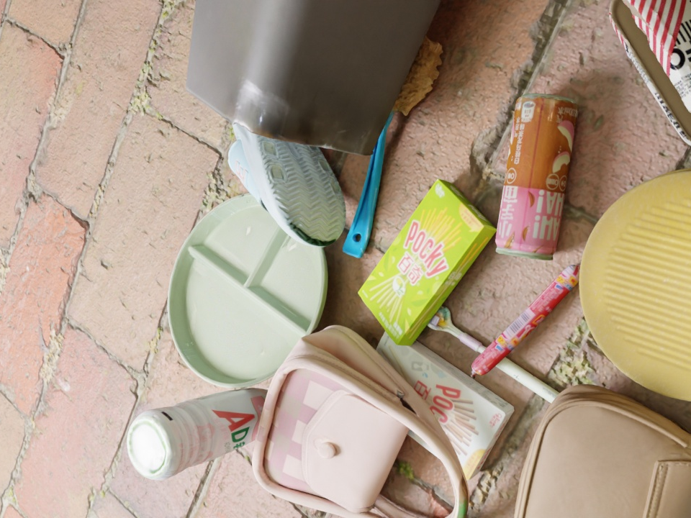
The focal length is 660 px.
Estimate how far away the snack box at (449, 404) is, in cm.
69.0
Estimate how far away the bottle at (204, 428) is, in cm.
70.9
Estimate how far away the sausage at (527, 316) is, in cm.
63.0
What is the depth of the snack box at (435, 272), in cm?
67.5
